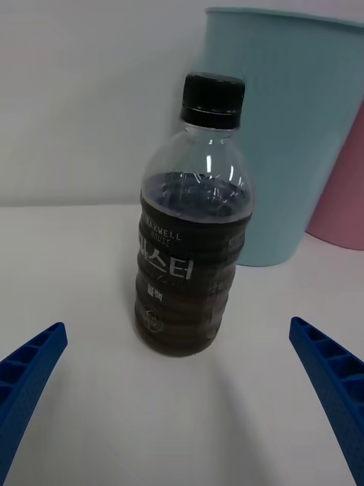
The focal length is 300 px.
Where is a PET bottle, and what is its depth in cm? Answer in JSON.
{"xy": [192, 228], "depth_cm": 15.8}
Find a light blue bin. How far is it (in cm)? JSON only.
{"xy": [304, 128], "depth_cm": 25.2}
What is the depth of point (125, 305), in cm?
26.3
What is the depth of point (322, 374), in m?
0.111
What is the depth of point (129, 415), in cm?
18.4
